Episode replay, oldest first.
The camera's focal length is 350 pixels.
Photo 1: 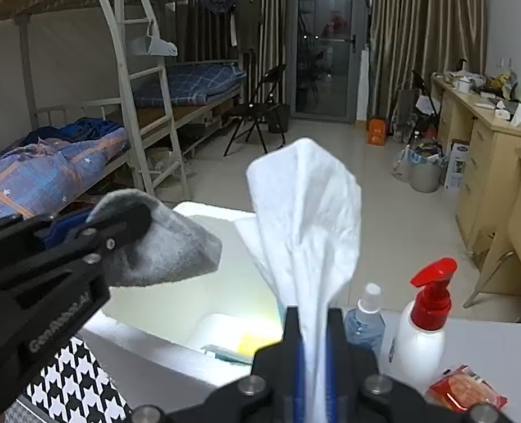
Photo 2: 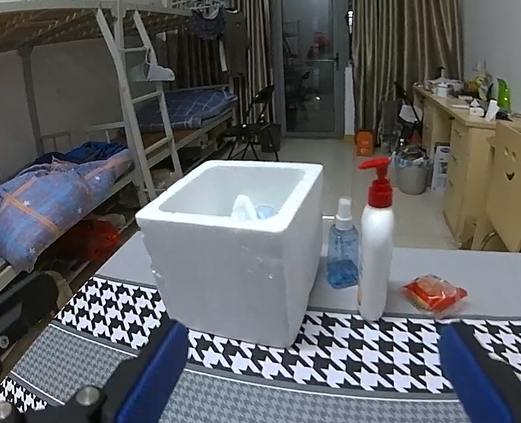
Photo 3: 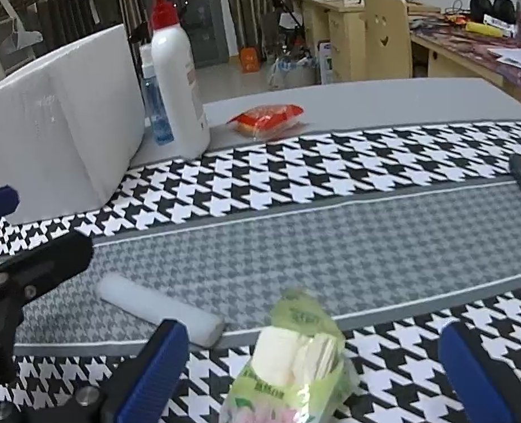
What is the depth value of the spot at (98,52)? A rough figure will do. Estimated at 32 centimetres.
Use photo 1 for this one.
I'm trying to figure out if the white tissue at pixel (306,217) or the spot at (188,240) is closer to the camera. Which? The nearer one is the white tissue at pixel (306,217).
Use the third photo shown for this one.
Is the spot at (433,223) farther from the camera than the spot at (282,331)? Yes.
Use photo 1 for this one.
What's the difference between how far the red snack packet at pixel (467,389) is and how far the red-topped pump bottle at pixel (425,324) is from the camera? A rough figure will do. Looks like 6 centimetres.
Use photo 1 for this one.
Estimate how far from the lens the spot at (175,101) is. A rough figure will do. It's roughly 285 centimetres from the lens.
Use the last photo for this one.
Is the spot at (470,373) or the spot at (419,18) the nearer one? The spot at (470,373) is nearer.
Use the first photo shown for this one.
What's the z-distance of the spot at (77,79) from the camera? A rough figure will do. Depth: 243 centimetres.
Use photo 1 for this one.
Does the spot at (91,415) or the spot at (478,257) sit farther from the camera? The spot at (478,257), it's more distant.
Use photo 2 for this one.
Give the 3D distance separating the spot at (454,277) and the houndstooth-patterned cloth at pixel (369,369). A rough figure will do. I get 22 centimetres.
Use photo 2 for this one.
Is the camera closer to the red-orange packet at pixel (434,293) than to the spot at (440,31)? Yes.
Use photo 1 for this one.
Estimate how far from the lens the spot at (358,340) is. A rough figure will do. Looks like 30 centimetres.
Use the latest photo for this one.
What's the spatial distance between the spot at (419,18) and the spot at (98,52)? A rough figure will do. Roughly 112 centimetres in a straight line.
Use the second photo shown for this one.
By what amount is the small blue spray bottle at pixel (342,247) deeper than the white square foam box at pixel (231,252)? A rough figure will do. 11 centimetres.
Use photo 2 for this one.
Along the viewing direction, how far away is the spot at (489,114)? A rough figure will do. It's roughly 153 centimetres from the lens.
